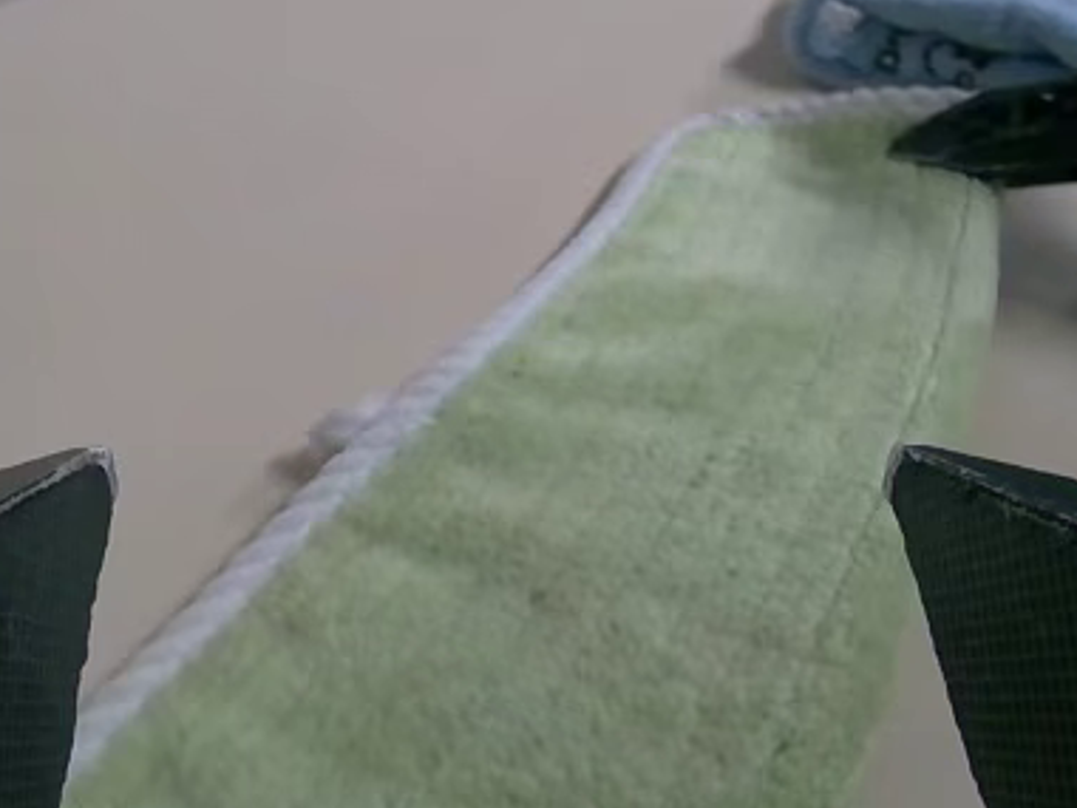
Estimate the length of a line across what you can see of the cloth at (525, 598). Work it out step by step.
True size ≈ 12.4 cm
Endpoints: (271, 524), (880, 703)
Size in the image = sqrt((880 - 271)^2 + (703 - 524)^2) = 635 px
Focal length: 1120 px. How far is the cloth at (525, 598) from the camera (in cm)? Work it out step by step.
Depth = focal length * true size / size in the image = 1120 * 12.4 / 635 = 21.9 cm
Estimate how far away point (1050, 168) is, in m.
0.347
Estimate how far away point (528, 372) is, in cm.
28.3
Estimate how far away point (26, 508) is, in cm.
8.3
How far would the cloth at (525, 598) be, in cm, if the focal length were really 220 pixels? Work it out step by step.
Depth = focal length * true size / size in the image = 220 * 12.4 / 635 = 4.3 cm
